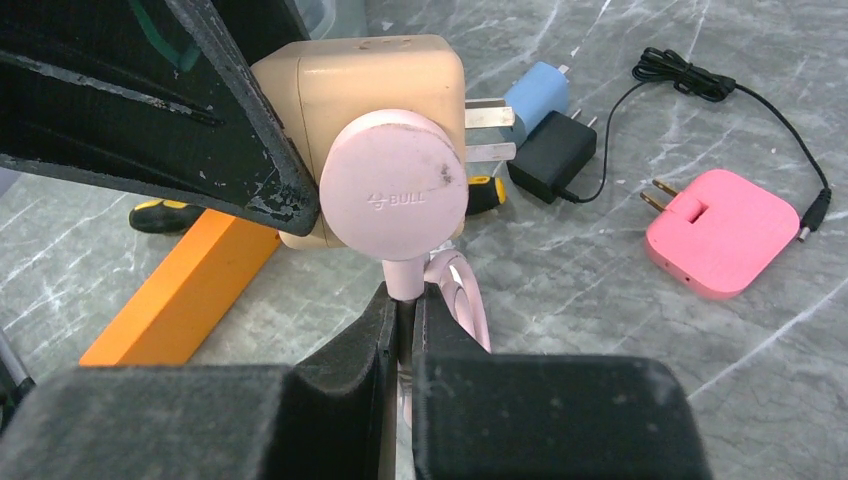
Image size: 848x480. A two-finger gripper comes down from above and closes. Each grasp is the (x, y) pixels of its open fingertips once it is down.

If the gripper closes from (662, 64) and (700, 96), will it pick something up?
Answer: No

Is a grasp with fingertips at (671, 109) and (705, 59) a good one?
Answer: Yes

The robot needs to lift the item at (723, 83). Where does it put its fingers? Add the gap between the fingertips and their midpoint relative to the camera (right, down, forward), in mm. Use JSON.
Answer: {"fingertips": [[667, 100], [693, 60]], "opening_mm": 37, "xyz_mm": [168, -107, 290]}

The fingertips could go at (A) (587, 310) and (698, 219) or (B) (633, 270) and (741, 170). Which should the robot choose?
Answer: B

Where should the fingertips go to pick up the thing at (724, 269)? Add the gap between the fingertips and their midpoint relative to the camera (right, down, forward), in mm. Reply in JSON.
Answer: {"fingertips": [[627, 197], [791, 266]], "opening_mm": 90, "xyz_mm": [156, -5, 248]}

